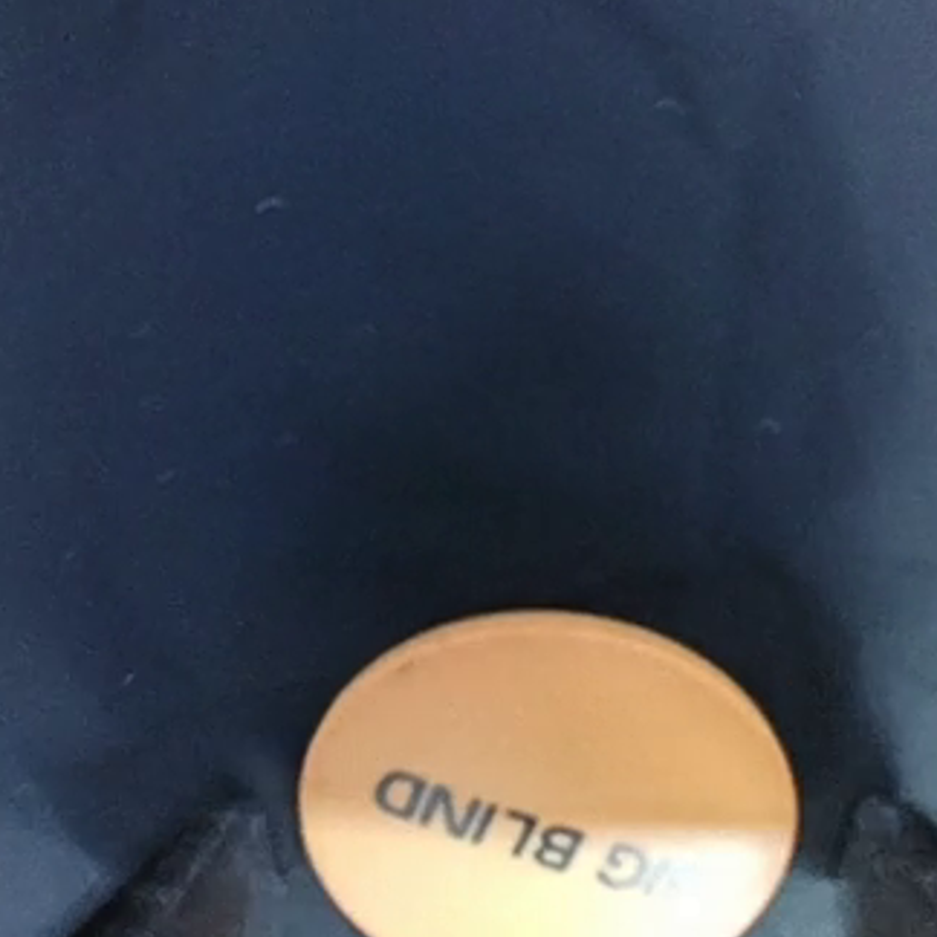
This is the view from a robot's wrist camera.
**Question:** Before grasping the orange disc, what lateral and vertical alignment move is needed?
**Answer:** Left by 0.1 cm and up by 1.2 cm.

